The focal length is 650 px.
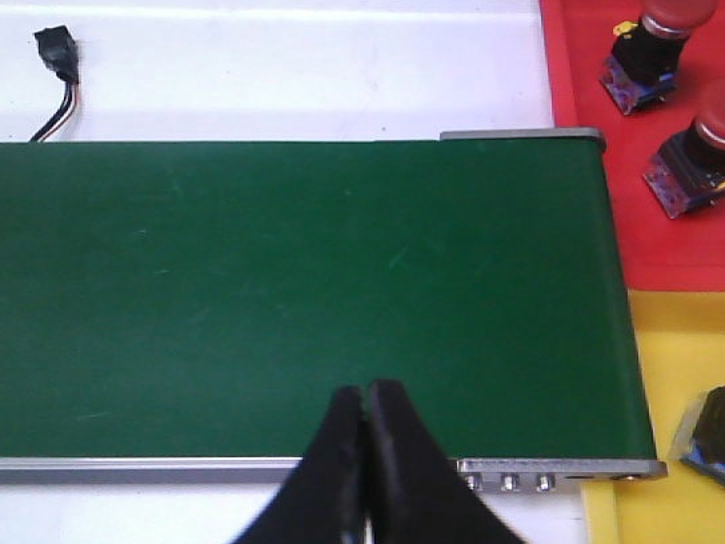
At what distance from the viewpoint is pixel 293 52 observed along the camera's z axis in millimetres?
432

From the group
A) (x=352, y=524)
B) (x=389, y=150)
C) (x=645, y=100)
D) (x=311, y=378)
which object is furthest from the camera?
(x=645, y=100)

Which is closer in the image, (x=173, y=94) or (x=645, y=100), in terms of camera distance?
(x=645, y=100)

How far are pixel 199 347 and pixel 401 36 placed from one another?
0.264m

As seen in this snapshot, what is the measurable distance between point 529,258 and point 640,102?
16.3cm

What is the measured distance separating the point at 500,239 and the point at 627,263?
0.078m

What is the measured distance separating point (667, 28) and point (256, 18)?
0.257 metres

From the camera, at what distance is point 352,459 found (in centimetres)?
8.9

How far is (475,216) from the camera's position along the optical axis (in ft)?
0.988

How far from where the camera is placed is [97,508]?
1.046 feet

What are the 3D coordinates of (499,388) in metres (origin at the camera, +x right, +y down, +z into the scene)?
(0.055, 0.047, 0.268)

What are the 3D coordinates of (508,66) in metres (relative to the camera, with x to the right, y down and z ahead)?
(0.094, -0.133, 0.423)

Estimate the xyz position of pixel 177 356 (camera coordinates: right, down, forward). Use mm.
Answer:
(-77, 35, 277)

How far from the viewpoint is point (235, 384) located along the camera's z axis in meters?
0.271

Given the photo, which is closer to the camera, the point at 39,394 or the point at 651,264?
the point at 39,394

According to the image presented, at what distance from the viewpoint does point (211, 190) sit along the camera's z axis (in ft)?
1.017

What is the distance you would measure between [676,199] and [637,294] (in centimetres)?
7.0

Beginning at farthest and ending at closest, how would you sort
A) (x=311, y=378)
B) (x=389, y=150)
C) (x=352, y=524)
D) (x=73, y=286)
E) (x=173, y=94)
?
1. (x=173, y=94)
2. (x=389, y=150)
3. (x=73, y=286)
4. (x=311, y=378)
5. (x=352, y=524)

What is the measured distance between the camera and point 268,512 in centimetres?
7.8

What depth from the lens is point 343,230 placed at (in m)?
0.300

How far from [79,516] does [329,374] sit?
14.9 cm

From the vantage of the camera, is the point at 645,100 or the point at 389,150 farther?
the point at 645,100

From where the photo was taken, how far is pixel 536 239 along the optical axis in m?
0.296
